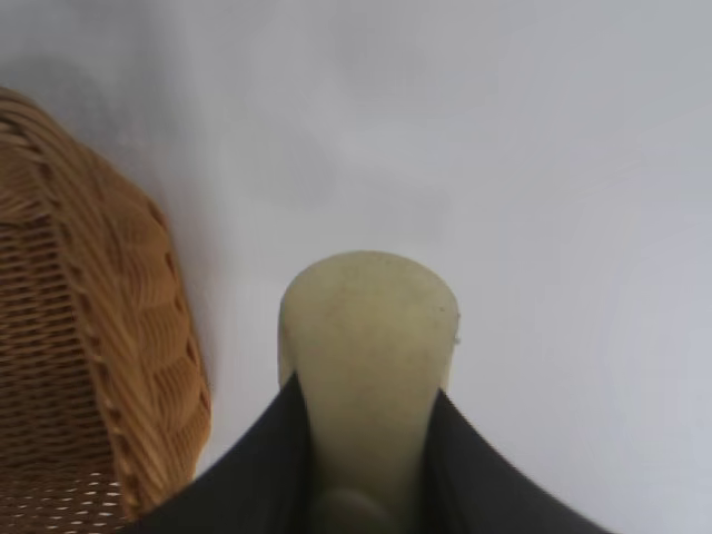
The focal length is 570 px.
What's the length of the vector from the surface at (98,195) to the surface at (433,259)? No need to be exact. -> 5 inches.
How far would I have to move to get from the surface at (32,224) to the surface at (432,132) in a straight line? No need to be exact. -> 8 inches.
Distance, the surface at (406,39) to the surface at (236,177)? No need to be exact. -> 4 inches.
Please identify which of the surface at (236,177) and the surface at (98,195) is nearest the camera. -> The surface at (98,195).
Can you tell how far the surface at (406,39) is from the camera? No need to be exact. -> 9 inches.
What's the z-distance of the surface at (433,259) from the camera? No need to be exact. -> 10 inches.
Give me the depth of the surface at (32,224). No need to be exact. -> 11 inches.
